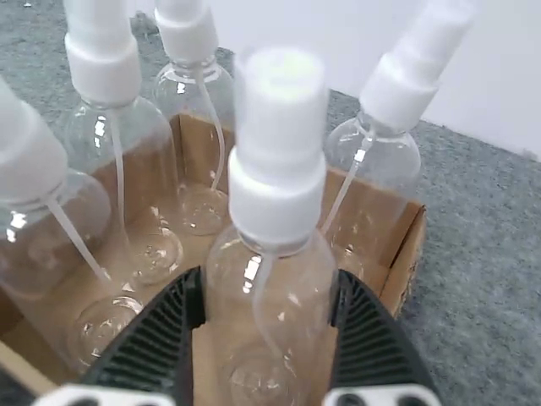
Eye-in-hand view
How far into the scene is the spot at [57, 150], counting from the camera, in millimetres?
111 mm.
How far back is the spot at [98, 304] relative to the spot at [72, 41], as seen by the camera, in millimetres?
68 mm.
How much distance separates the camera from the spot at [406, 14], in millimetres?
308 mm.
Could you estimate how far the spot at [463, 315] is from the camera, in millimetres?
216 mm.
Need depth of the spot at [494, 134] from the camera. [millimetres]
337 mm.
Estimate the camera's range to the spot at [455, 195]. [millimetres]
280 mm.
